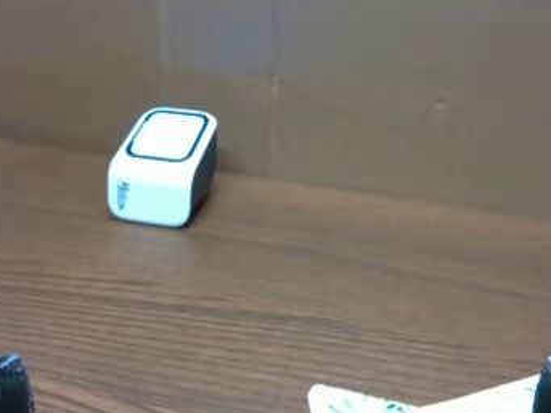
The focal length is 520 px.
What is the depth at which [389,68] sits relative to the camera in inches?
23.07

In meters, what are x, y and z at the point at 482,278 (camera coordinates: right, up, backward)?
(0.192, -0.067, -0.482)

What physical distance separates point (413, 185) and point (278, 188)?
0.16m

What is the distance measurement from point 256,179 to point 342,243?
0.18 metres

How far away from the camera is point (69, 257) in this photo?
0.48 meters

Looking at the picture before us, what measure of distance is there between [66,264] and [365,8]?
0.41 m

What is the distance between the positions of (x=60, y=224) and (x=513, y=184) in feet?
1.65

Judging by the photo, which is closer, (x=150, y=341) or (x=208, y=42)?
(x=150, y=341)

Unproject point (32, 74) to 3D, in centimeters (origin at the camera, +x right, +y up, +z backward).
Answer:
(-33.2, 18.1, -70.9)

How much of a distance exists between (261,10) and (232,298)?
1.125 feet

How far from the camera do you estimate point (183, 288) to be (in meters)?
0.45

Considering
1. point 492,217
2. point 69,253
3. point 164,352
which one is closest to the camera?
point 164,352

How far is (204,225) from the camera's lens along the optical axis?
1.790 feet

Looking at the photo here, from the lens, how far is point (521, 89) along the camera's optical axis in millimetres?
558

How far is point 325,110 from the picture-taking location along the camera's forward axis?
24.59 inches

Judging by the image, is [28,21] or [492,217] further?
[28,21]

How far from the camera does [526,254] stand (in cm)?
52.6

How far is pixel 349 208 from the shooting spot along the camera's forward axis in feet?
1.98

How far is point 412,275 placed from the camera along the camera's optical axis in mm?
482

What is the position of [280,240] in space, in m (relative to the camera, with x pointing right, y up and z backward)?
(0.005, -0.034, -0.529)

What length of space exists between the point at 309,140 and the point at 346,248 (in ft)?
0.59

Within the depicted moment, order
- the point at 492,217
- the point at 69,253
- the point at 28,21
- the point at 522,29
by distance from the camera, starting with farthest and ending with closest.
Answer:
the point at 28,21
the point at 492,217
the point at 522,29
the point at 69,253
